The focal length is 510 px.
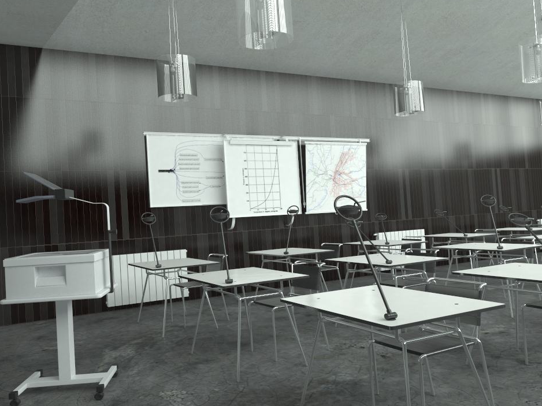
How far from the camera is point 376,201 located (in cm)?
858

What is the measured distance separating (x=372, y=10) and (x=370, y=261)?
5.39 metres

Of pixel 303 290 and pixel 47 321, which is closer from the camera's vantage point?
pixel 47 321

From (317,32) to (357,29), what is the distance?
590 millimetres

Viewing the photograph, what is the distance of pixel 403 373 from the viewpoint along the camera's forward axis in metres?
3.50

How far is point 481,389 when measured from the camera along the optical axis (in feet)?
7.85

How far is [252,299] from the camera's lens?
6733 millimetres

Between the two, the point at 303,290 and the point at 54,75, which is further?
the point at 303,290

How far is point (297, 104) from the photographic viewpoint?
793 cm

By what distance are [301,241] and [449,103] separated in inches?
166

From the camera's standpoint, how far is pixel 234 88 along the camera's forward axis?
7.41m

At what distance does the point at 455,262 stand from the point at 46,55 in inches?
295

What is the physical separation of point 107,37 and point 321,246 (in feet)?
12.2

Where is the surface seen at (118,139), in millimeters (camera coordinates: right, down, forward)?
(-1946, -812, 6519)

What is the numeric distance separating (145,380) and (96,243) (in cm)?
307

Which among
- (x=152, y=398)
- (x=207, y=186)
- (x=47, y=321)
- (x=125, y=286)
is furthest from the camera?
(x=207, y=186)

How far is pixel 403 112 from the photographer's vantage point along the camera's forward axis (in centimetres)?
634

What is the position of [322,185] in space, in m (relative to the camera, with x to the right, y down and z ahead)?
(0.80, -0.27, 7.92)

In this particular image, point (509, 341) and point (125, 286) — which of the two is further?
point (125, 286)

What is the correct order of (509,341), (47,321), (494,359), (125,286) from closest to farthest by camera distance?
1. (494,359)
2. (509,341)
3. (47,321)
4. (125,286)

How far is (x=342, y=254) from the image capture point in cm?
818

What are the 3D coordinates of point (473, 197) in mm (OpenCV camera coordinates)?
(3848, -99, 9777)

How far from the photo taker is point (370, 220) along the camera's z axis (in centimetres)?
849
